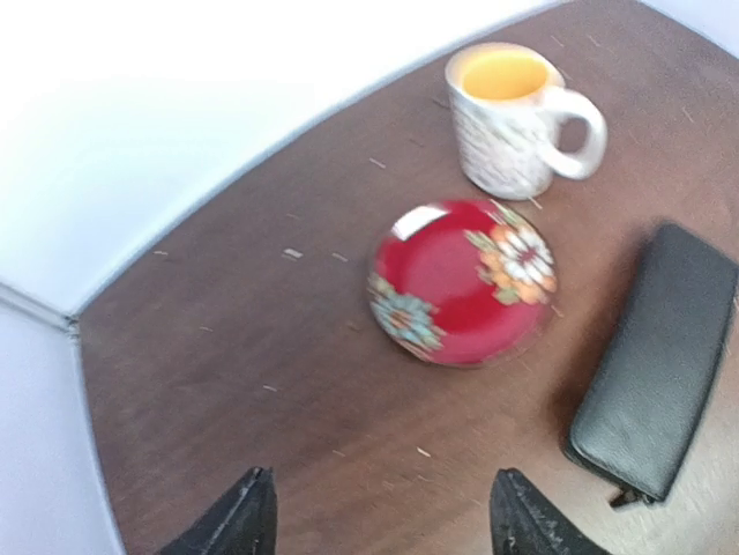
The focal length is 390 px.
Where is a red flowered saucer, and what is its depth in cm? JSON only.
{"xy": [463, 278], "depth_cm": 33.6}
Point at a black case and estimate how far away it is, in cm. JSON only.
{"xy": [640, 413], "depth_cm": 22.6}
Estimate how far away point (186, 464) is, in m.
0.337
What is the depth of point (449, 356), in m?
0.303
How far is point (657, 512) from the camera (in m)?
0.216
